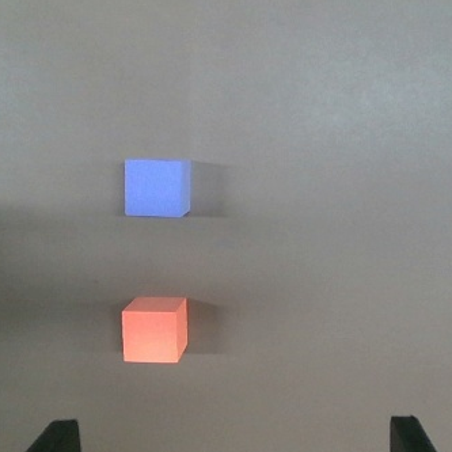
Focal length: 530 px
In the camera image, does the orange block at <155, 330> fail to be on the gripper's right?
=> yes
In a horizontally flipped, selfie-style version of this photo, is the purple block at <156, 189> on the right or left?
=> right
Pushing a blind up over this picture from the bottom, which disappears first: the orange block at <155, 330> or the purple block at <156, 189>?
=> the orange block
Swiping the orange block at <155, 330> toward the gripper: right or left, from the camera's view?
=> right
